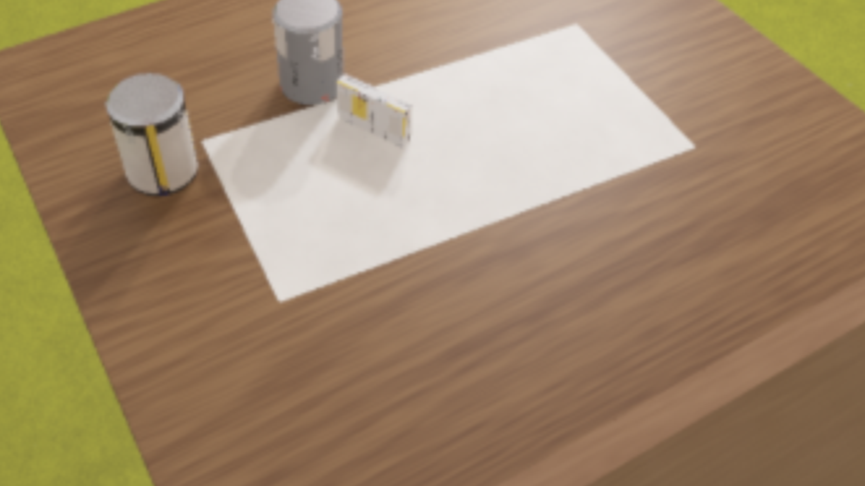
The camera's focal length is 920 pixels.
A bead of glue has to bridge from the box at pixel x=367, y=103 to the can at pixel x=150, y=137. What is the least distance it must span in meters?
0.164 m
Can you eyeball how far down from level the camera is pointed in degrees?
51 degrees
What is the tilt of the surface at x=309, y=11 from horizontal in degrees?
0 degrees
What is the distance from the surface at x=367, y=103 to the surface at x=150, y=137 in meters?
0.235 m
